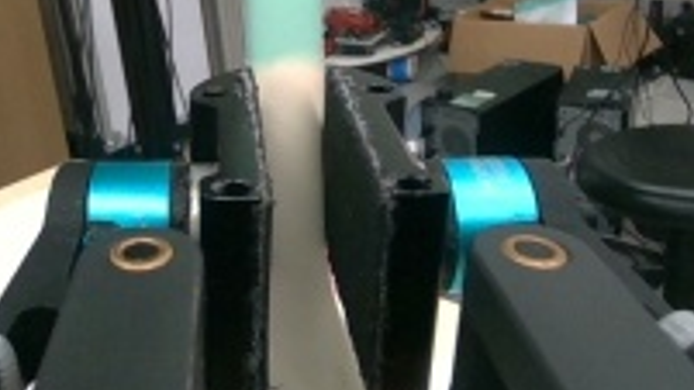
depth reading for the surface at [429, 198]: 8 cm
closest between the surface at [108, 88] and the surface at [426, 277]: the surface at [426, 277]
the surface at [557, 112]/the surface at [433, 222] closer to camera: the surface at [433, 222]
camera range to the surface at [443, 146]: 189 cm
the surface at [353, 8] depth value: 341 cm
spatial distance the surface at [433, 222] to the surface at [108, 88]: 175 cm
